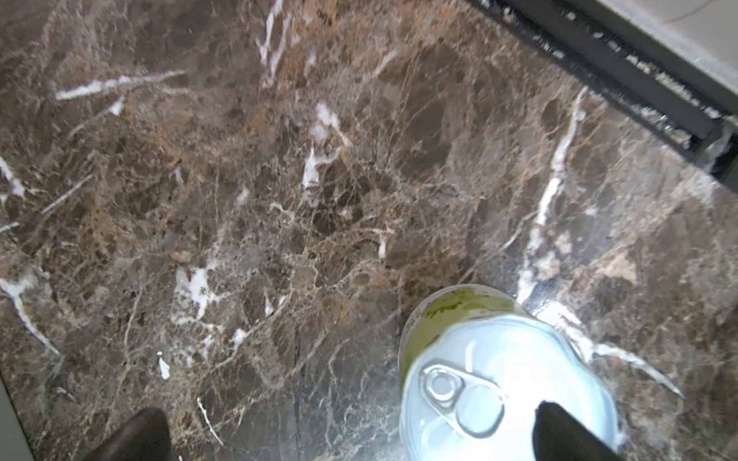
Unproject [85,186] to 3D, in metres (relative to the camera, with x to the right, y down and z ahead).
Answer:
(-0.170, -0.025, 0.218)

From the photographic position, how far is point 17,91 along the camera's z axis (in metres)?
0.220

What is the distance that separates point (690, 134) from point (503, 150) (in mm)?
107

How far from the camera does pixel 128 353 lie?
0.217m

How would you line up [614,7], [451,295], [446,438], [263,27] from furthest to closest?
1. [614,7]
2. [263,27]
3. [451,295]
4. [446,438]

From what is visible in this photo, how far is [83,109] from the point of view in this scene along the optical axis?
0.217m

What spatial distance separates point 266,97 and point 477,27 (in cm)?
11.9

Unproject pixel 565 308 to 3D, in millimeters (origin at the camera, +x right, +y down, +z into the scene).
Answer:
(99, 36, 199)

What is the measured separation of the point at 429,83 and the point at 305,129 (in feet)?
0.233

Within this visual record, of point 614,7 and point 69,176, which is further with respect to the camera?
point 614,7

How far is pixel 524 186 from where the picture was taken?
199 millimetres

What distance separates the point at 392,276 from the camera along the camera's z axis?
20.5 centimetres

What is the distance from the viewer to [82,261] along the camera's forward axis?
0.218 meters

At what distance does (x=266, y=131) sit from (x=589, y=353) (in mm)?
200

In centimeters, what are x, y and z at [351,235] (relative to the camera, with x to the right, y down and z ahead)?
(-1.0, 0.2, 20.6)

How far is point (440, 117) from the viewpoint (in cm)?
20.1

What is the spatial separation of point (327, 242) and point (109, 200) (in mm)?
134

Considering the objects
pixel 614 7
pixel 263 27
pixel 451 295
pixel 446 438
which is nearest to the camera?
pixel 446 438

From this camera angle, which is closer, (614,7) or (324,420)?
(324,420)

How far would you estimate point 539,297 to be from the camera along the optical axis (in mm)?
200

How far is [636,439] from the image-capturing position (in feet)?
0.649

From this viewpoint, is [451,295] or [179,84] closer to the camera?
[451,295]

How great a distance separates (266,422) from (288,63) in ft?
0.614
